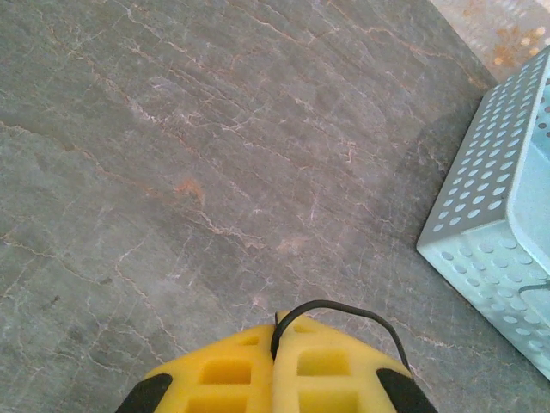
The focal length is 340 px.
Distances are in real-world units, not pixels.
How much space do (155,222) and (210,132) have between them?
75 mm

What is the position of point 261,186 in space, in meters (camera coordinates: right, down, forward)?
(-0.006, -0.015, 0.234)

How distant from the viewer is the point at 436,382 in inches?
9.48

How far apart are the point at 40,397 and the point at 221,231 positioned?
0.12 meters

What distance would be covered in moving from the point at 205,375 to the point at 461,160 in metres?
0.32

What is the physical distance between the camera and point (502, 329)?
0.895 feet

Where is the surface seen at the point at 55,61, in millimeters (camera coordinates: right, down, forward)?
(-130, -88, 203)

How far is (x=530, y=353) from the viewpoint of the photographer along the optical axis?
0.27 meters

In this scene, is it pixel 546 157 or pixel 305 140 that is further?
pixel 546 157

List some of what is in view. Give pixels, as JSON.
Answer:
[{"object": "black cable", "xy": [344, 310]}]

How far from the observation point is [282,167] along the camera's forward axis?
0.25 metres

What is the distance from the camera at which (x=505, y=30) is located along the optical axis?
409mm

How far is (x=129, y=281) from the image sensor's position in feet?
0.59

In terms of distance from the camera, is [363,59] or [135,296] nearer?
[135,296]

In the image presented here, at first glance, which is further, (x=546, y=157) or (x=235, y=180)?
(x=546, y=157)

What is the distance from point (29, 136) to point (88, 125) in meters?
0.03

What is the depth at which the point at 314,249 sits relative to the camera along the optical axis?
23.5cm

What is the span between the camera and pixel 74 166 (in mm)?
187
